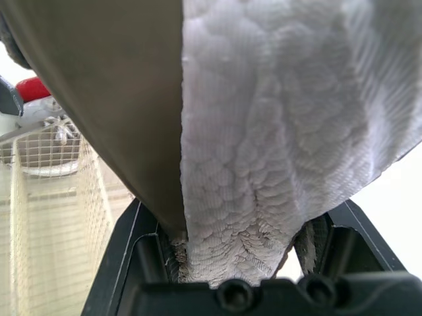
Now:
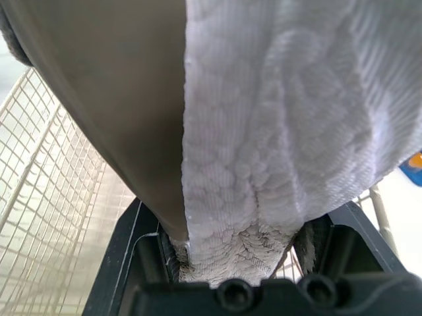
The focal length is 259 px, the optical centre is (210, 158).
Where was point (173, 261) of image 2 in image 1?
on the gripper
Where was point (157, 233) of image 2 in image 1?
on the gripper
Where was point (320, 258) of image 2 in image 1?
on the gripper
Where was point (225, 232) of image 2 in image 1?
moved
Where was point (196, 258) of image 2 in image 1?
moved
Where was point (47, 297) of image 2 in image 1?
out of view
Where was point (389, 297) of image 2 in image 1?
on the gripper
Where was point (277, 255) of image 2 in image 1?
on the gripper
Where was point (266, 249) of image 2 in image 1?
moved
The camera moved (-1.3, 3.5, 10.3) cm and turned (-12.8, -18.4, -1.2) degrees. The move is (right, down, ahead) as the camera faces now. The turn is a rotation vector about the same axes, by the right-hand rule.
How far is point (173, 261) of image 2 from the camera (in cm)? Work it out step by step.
Same point in image 1: it moves with the camera, so can't triangulate
Depth ≈ 7.5 cm
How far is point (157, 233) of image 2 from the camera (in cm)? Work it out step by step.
Same point in image 1: it moves with the camera, so can't triangulate
Depth ≈ 6.6 cm
